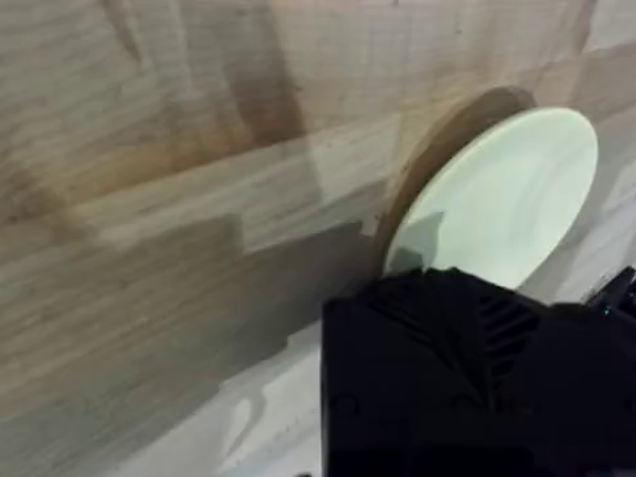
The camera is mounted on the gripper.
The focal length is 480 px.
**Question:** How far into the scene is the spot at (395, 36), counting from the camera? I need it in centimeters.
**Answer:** About 14.0 centimetres.

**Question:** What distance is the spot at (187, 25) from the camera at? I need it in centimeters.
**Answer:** About 10.0 centimetres.

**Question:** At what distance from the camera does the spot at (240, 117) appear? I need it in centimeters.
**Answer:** About 11.9 centimetres.

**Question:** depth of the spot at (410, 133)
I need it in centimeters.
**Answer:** About 16.8 centimetres.

